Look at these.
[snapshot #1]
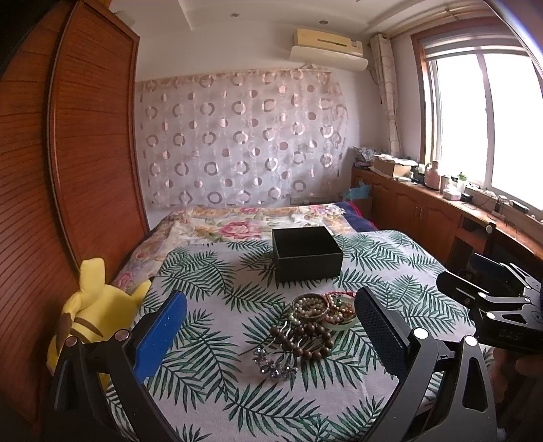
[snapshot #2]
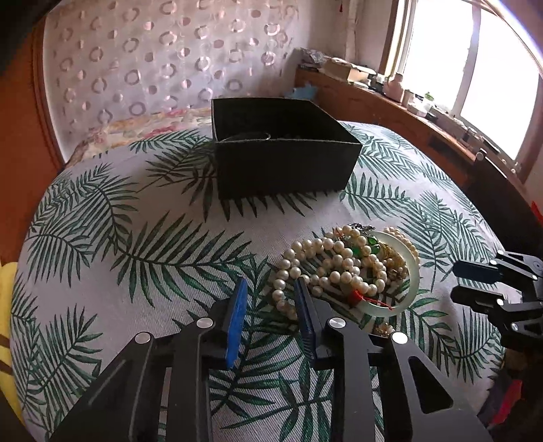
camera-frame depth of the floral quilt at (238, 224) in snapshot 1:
1.4 m
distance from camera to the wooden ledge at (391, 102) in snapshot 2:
1.1 m
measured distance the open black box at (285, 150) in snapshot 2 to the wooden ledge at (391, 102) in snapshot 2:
1.5 m
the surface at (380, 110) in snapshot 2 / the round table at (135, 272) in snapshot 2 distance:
1.6 m
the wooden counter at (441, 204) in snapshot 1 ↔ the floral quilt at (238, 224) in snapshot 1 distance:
1.4 m
